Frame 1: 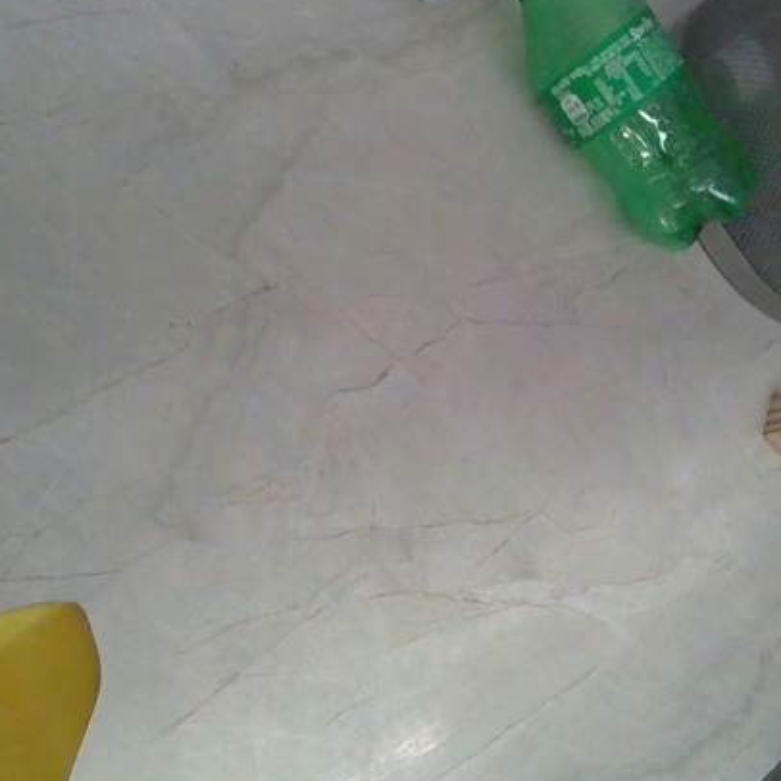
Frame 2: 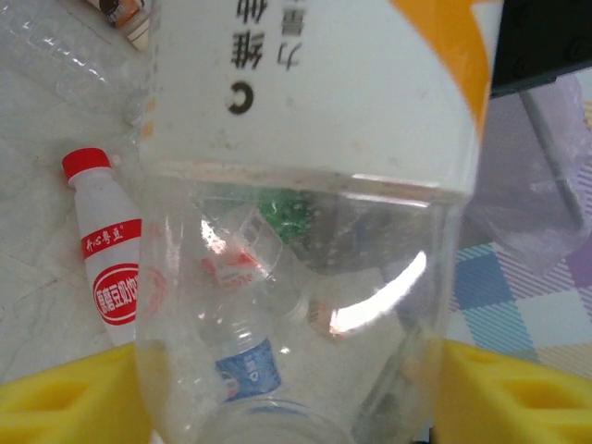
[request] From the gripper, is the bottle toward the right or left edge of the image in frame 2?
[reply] left
